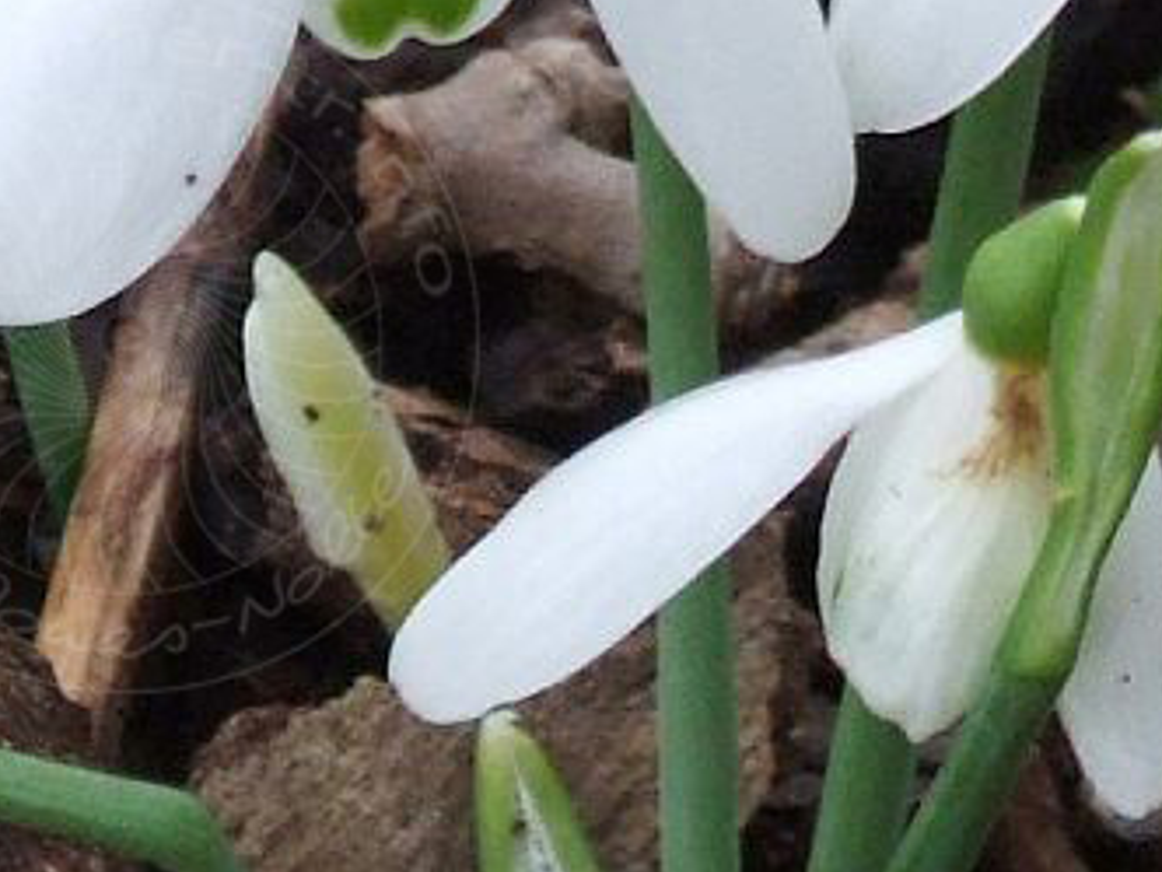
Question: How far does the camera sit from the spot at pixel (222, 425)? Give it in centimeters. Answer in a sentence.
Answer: The spot at pixel (222, 425) sits about 25.6 cm away.

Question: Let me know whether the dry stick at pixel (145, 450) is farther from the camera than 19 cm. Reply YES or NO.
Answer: YES

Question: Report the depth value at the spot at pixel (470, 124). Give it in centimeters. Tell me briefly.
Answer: Around 27.8 cm.

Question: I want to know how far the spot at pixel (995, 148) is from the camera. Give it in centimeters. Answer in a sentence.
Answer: I'd estimate 20.7 cm.

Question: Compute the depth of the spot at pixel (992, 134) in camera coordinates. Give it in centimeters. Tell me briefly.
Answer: Close to 20.7 cm.

